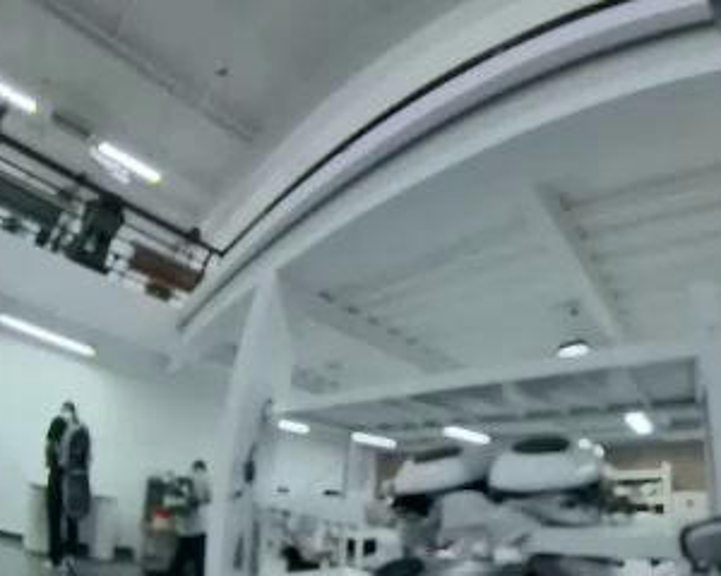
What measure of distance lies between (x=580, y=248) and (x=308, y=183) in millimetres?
1518

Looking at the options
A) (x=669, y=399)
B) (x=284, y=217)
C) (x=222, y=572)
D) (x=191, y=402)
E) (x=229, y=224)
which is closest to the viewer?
(x=669, y=399)

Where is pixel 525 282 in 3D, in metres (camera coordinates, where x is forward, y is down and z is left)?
(2.243, -0.075, -1.044)

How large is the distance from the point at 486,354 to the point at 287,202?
7.172 feet

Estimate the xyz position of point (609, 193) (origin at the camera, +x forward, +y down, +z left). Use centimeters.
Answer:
(145.9, -51.7, -109.7)

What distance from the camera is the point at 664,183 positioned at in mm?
1288

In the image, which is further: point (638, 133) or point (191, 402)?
point (191, 402)

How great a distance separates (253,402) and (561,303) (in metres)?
2.058

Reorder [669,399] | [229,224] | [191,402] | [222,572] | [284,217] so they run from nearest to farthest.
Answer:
[669,399]
[222,572]
[284,217]
[191,402]
[229,224]

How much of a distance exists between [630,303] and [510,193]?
1.436 m

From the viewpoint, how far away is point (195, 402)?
521.1cm

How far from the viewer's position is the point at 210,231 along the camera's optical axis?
640.2cm

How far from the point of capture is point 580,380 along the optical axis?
34.43 inches

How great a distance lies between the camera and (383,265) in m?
2.501

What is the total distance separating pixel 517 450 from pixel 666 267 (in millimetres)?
1697

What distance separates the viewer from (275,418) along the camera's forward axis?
1.944 meters

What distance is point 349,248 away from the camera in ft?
6.430

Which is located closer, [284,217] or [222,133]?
[284,217]

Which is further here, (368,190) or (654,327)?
(654,327)

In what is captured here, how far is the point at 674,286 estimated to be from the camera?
172.5 centimetres

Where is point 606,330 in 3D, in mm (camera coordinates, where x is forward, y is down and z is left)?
(2070, 221, -1629)

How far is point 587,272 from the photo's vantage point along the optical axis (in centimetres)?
170.8

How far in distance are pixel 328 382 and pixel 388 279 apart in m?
2.912
